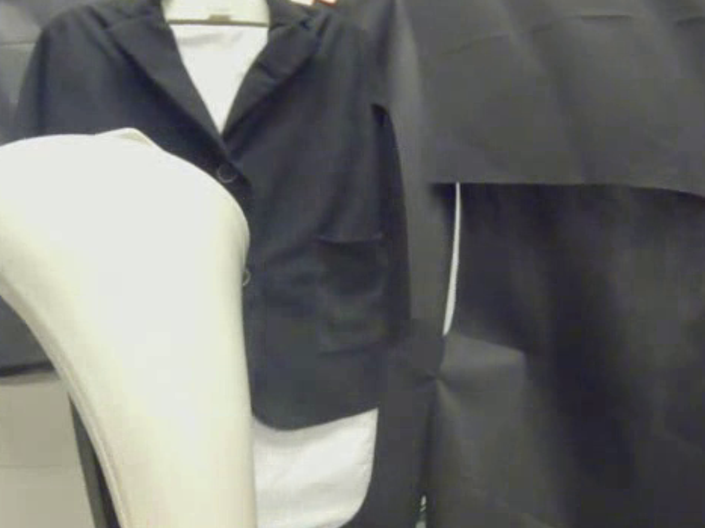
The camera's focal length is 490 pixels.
**In this picture, how far from the camera is pixel (112,50)?
A) 264 mm B) 439 mm**
B

**What's the distance to the black jacket at (316,207) from the camera position?
A) 210 mm B) 343 mm C) 560 mm D) 914 mm**
C

**How far back from the lens is pixel (503,224)?
A) 596 mm B) 1063 mm C) 1897 mm**
B

**How far is pixel (378,362) from where the picture was taken?
A) 946 mm B) 583 mm**
B

**Which of pixel (613,317) or pixel (544,329) is the shorter distance from the camera?
A) pixel (613,317) B) pixel (544,329)**
A

